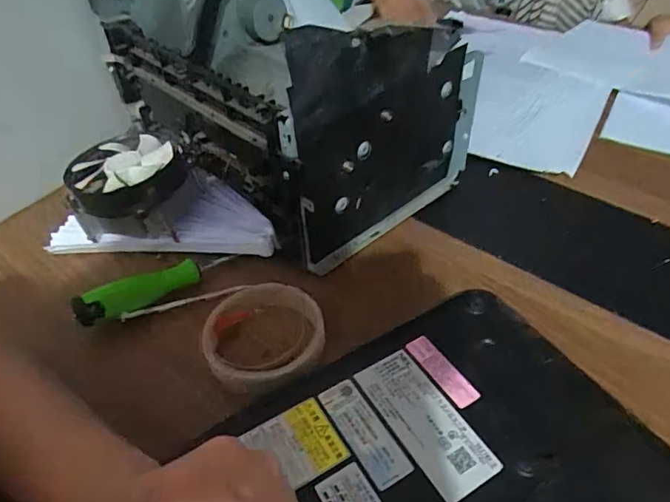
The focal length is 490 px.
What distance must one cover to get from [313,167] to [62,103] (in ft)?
1.316

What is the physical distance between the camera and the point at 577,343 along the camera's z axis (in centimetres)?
36.0

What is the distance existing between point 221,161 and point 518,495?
1.112 feet

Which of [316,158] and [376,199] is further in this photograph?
[376,199]

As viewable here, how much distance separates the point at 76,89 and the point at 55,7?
0.259 ft

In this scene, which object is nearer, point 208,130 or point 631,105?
point 208,130

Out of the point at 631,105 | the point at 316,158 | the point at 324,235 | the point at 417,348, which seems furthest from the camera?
the point at 631,105

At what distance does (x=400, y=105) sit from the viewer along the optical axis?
391 millimetres

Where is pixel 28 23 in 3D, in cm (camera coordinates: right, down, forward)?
(-33.3, -24.7, 57.1)

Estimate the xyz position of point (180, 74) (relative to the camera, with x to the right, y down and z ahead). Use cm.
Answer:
(-12.9, -14.7, 42.9)

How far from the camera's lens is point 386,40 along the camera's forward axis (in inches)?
13.57

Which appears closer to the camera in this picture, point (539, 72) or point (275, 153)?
point (275, 153)

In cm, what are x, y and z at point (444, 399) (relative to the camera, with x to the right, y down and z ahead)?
(6.7, 9.1, 29.2)

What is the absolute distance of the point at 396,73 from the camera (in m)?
0.368

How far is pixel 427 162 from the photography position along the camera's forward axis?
0.470 meters

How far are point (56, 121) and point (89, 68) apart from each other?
0.118 meters

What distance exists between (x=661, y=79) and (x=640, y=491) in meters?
0.614

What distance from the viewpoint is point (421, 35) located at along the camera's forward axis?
0.364m

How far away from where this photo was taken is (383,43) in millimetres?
347

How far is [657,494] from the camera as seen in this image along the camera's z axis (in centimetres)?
24.5

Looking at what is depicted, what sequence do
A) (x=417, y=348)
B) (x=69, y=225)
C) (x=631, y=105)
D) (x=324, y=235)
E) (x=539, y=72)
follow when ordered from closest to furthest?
(x=417, y=348) → (x=324, y=235) → (x=69, y=225) → (x=631, y=105) → (x=539, y=72)

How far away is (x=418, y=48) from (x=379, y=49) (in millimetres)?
40

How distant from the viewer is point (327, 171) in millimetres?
368
